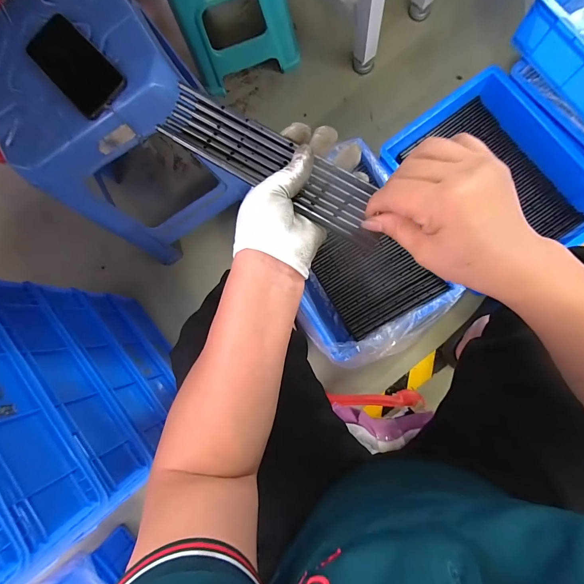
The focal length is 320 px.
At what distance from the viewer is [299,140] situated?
288 millimetres

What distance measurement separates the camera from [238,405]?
269 mm

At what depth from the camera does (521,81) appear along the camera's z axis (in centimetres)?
69.0

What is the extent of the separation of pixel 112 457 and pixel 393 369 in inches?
23.55

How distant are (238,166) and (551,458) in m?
0.426

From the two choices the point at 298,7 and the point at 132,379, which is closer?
the point at 132,379

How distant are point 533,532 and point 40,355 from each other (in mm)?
602

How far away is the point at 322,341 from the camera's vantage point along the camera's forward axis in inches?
27.11

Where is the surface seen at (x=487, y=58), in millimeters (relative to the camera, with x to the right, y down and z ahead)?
(517, -620, 842)

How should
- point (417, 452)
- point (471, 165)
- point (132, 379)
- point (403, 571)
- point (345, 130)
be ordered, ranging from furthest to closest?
point (345, 130), point (132, 379), point (417, 452), point (471, 165), point (403, 571)

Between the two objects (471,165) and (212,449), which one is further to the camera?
(212,449)

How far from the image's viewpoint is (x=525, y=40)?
668 mm

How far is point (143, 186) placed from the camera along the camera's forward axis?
906 mm

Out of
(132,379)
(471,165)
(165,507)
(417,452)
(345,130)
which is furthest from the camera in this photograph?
(345,130)

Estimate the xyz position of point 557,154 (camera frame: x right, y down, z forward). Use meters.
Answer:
(0.575, -0.299, 0.693)

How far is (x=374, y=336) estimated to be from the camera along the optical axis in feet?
2.190

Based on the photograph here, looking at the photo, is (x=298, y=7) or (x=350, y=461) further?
(x=298, y=7)

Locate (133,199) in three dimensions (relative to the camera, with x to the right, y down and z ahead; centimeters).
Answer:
(-46.3, -27.0, 91.5)

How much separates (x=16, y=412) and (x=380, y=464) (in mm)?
470

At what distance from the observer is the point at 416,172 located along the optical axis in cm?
22.5

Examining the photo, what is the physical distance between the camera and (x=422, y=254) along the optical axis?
239 millimetres

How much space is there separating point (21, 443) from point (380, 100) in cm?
98.5

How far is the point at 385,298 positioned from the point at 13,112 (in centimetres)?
71.1
